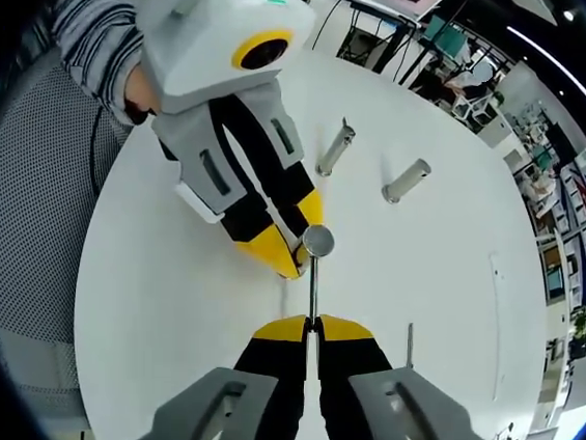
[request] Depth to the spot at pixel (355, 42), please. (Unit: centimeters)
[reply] Roughly 165.2 cm from the viewpoint.
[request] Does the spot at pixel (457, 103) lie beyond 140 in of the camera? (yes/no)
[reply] No
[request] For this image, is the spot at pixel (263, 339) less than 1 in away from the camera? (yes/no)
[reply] No
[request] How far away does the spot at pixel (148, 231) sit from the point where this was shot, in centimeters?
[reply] 15.5 cm from the camera.
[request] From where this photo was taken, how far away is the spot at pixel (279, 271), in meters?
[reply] Maybe 0.138 m.
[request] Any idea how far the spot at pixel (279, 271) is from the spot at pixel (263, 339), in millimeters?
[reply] About 60 mm.
